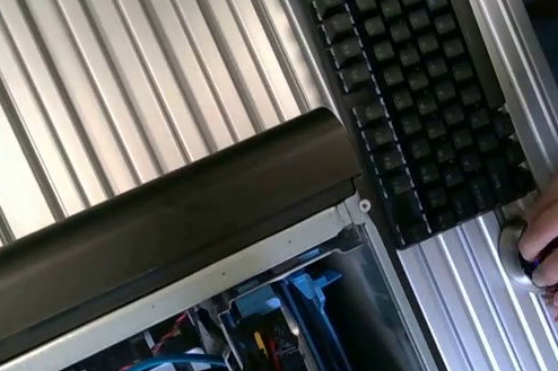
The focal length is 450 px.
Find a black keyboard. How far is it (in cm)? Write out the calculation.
Location: (408, 55)
Edges: (340, 88), (481, 38)
Size in pixels = sqrt((481 - 340)^2 + (88 - 38)^2) = 150 px
True size ≈ 11.8 cm
Distance = focal length * true size / size in pixels = 450 * 11.8 / 150 = 35.4 cm
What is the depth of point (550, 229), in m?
0.32
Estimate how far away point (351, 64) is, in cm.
32.6
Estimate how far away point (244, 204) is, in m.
0.17
